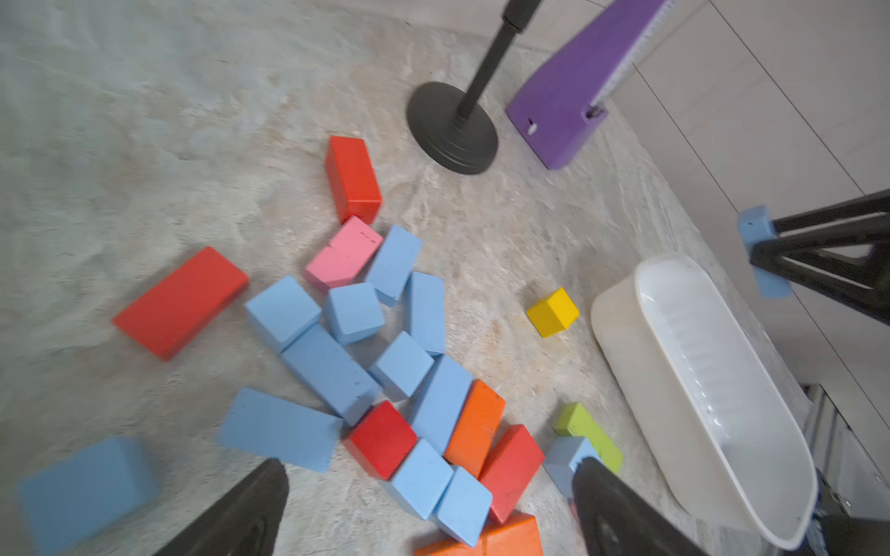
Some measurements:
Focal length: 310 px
> Sweeping your gaze from the left side of the picture, which of the blue cube at (282,311) or the blue block at (91,489) would you notice later?
the blue cube
> Camera's view: is leftward or rightward the way to push the blue cube at (282,311) so it ends up touching the blue block at (91,489)?
leftward
> By the rule that equal-sized things look smaller with distance, which of two equal-sized objects at these positions would seem largest, the blue cube at (282,311) or the blue block at (91,489)?
the blue block
